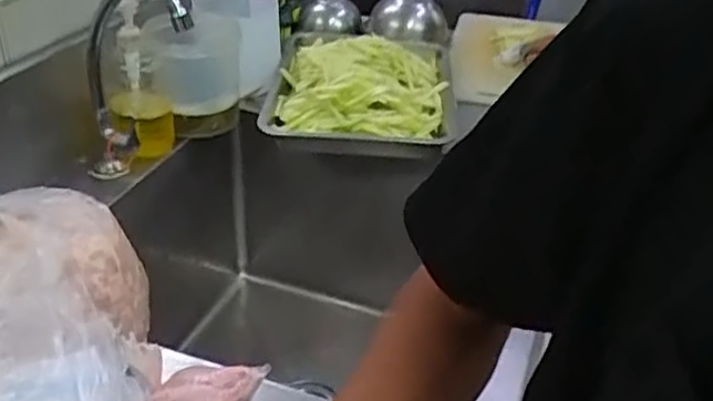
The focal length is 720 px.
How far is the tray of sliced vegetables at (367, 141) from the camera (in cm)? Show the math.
Opposite edges: (260, 109), (457, 127)
Physical size: about 31.9 cm
Size in the image = sqrt((457 - 260)^2 + (127 - 109)^2) = 198 px
Distance = focal length * physical size / size in the image = 720 * 31.9 / 198 = 116.0 cm
